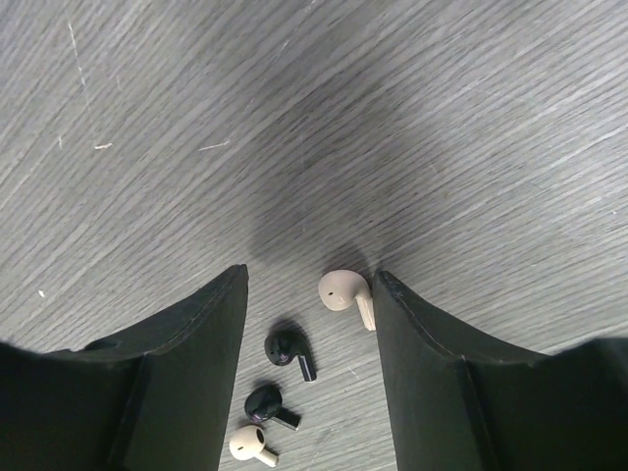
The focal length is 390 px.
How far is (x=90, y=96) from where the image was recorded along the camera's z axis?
0.461 feet

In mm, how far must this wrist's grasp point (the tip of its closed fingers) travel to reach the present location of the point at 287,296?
18

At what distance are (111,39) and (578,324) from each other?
0.643 feet

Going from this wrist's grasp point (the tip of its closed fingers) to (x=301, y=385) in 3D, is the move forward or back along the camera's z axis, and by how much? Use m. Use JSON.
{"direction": "forward", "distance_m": 0.034}

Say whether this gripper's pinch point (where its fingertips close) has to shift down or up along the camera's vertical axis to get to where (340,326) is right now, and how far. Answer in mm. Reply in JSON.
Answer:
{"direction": "down", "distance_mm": 21}

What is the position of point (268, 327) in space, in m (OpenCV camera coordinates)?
(-0.021, 0.041, 0.172)

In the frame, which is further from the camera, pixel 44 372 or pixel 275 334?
pixel 275 334

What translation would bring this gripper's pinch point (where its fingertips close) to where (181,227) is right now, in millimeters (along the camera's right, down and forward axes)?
(-53, -21, 9)

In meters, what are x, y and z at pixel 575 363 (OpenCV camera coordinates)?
(0.027, 0.013, 0.039)

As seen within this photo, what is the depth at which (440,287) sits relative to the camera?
5.77 inches

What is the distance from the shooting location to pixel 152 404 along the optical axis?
66 mm

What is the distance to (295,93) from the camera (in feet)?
0.41

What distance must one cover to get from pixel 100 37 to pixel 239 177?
0.07 meters

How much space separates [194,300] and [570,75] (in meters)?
0.12

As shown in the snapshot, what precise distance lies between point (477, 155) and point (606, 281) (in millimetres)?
66

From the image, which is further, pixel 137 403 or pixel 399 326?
pixel 399 326

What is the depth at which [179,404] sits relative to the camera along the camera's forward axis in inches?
3.13

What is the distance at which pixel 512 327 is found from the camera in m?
0.15

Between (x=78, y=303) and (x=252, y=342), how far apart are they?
0.298 feet

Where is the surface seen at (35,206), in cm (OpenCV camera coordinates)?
(-12.4, -1.3, 16.9)

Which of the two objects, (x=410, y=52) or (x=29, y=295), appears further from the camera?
(x=29, y=295)

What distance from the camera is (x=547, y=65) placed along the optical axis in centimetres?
10.9

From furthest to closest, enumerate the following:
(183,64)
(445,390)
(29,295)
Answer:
1. (29,295)
2. (183,64)
3. (445,390)

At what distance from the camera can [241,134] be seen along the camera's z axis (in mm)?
136

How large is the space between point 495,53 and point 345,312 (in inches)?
4.18

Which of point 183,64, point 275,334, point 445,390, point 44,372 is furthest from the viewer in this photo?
point 275,334

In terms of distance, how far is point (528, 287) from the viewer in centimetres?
14.0
